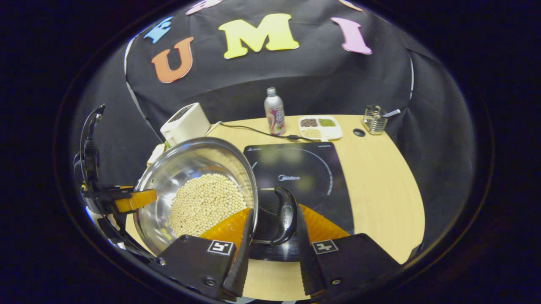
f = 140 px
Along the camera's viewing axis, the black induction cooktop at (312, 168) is 33.2 cm out.
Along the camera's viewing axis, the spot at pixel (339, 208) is 24.3 cm out.
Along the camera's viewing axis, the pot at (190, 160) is 24.9 cm out.
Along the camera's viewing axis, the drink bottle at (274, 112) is 44.7 cm out.
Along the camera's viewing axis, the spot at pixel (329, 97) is 61.1 cm out.
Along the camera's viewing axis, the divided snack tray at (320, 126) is 50.7 cm out.
